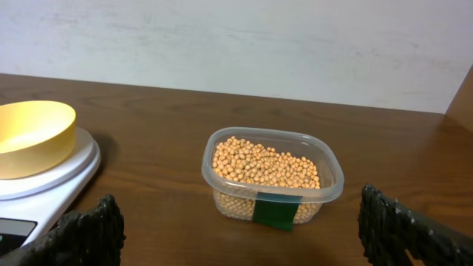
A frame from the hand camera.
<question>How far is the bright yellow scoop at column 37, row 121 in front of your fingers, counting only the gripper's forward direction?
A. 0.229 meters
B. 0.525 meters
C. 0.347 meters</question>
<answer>A</answer>
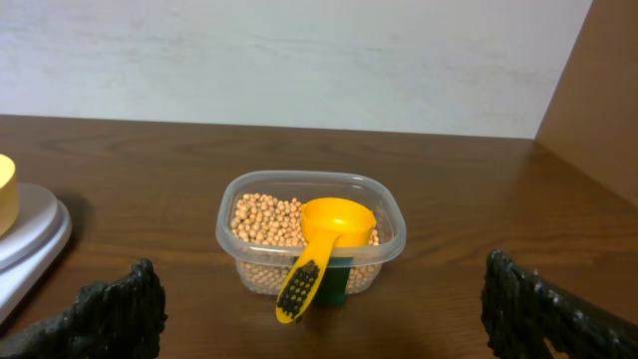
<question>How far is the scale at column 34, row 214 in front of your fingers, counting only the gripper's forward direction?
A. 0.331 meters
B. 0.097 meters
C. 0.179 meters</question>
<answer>C</answer>
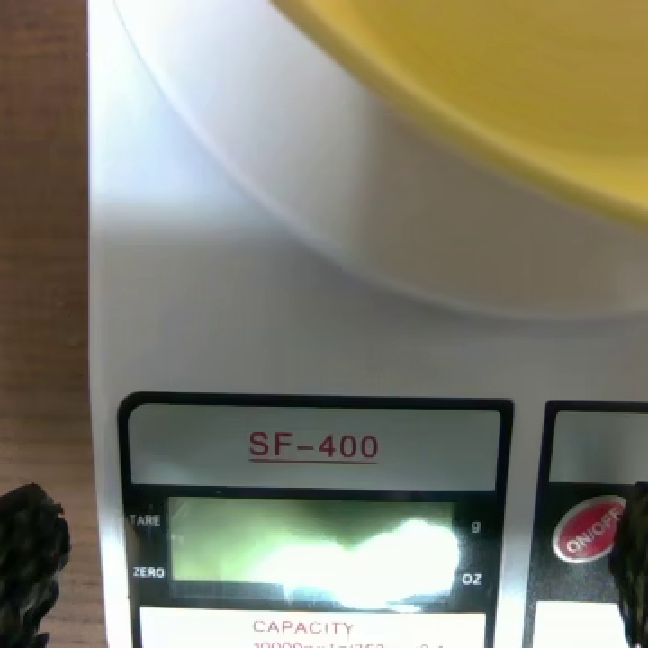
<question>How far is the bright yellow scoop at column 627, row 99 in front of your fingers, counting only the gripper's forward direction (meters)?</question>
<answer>0.017 meters.</answer>
